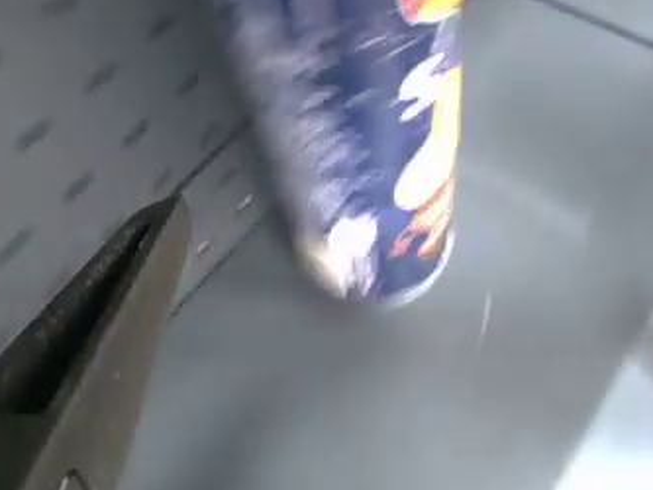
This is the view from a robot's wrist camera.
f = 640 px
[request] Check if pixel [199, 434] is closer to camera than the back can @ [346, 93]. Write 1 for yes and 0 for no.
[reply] 0
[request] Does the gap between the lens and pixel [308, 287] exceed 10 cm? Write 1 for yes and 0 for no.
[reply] 1
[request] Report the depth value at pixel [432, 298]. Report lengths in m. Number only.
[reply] 0.268
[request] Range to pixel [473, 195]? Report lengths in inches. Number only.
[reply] 11.5
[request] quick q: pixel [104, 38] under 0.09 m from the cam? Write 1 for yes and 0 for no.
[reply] 0
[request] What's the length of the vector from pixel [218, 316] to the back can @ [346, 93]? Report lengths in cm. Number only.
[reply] 13.3
